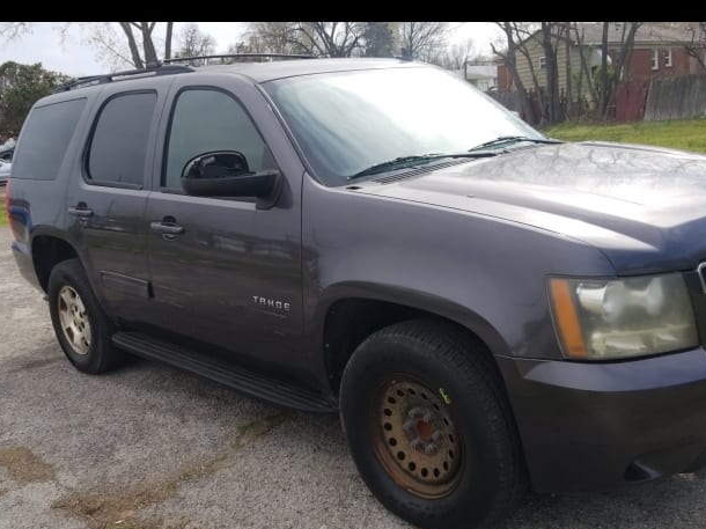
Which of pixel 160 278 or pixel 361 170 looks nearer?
pixel 361 170

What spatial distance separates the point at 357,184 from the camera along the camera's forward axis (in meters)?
3.23

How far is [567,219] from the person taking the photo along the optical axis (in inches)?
102

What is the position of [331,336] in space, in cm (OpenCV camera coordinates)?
(-9, 32, 328)

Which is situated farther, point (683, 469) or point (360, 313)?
point (360, 313)

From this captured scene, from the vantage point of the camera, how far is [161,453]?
401 cm

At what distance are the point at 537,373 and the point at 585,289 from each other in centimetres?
32

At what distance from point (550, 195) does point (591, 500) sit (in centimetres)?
132

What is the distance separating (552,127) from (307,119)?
86.1 feet

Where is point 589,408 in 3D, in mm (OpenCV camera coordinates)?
(772, 468, 2398)

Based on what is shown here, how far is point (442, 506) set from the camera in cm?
288

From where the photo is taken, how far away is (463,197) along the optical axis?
2.89 metres

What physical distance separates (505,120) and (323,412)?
2000mm

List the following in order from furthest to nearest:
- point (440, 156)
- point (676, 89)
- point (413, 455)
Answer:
point (676, 89) > point (440, 156) > point (413, 455)

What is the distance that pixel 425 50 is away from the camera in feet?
187

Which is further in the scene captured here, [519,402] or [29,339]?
[29,339]

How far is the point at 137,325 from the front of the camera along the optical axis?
4.59 m

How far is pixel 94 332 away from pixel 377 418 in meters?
2.67

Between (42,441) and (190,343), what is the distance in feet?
3.56

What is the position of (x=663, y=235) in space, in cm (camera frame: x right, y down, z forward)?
(104, -10, 246)

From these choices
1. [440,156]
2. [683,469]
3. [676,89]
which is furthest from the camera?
[676,89]

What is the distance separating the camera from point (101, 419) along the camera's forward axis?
14.9 feet

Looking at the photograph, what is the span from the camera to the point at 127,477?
3773mm
